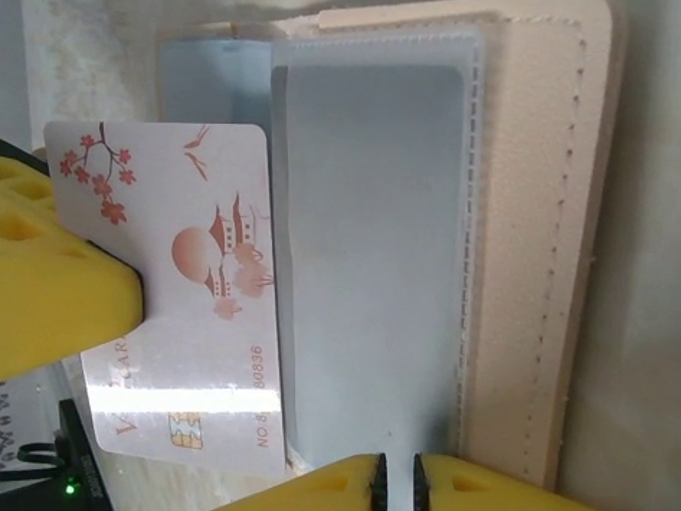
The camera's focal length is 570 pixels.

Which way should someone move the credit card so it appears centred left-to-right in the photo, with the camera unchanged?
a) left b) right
b)
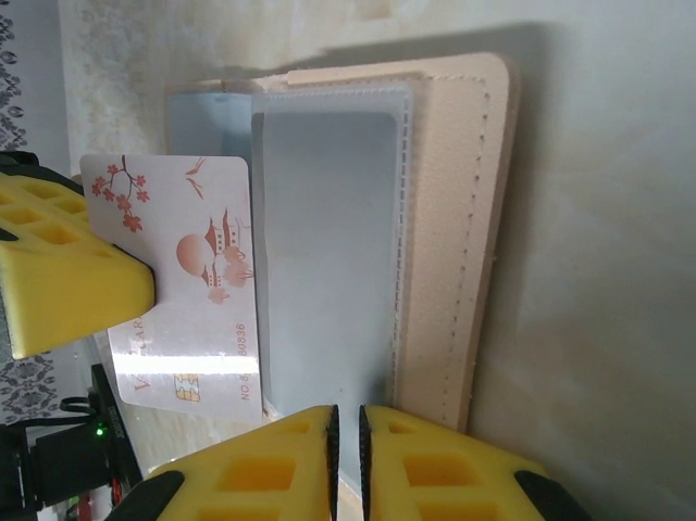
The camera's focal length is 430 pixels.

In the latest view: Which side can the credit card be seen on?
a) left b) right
a)
